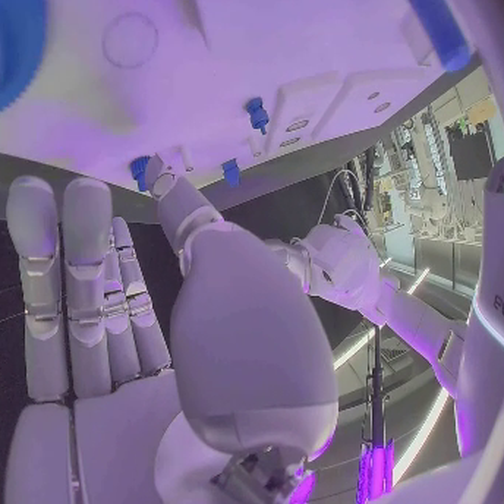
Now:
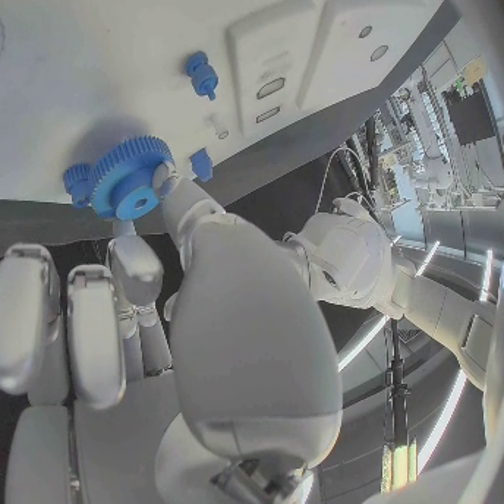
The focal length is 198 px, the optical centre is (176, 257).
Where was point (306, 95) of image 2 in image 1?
[320, 132]
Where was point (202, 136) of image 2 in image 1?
[238, 151]
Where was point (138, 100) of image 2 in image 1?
[208, 120]
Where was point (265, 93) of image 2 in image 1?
[293, 128]
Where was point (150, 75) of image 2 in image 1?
[223, 107]
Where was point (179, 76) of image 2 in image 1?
[241, 110]
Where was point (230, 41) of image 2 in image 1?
[280, 96]
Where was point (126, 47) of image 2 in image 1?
[218, 87]
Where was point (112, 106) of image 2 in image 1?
[190, 121]
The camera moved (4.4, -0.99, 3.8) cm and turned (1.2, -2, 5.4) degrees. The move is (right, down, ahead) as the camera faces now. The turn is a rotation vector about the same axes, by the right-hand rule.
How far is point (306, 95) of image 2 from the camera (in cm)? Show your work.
In image 1: (320, 132)
Lens distortion: too large to triangulate
Estimated depth ≈ 13.9 cm
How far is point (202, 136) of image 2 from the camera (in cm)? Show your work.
In image 1: (238, 151)
Lens distortion: too large to triangulate
Estimated depth ≈ 17.1 cm
